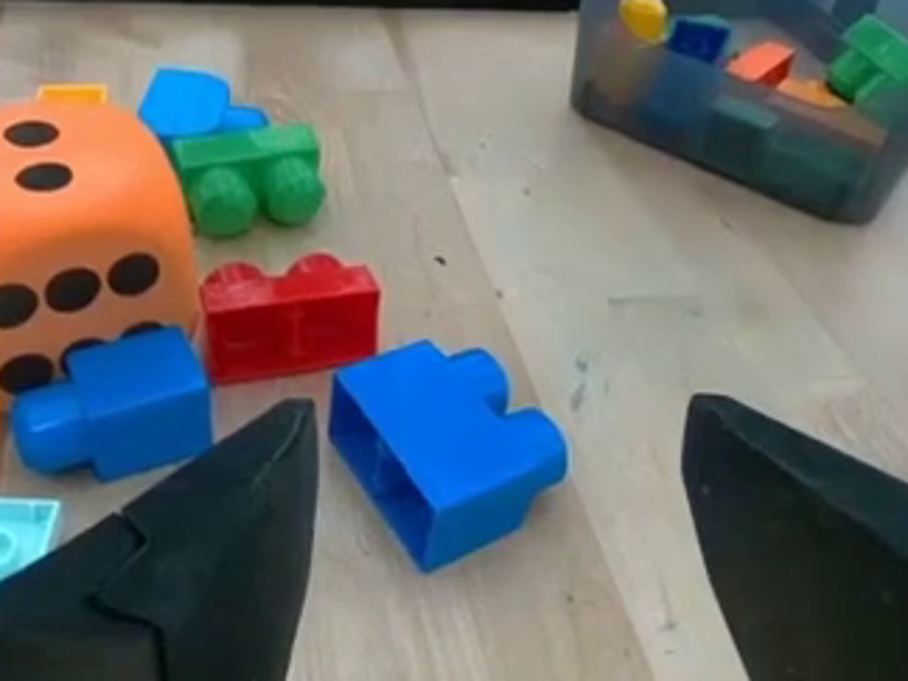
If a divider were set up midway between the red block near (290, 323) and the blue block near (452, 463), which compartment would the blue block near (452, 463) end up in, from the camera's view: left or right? right
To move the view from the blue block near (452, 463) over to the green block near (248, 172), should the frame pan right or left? left
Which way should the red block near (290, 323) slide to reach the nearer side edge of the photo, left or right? left
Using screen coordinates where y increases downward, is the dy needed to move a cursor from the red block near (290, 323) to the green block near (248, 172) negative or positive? negative
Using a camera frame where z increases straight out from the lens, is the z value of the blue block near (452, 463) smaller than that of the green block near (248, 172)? yes
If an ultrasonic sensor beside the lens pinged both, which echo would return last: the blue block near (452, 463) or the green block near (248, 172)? the green block
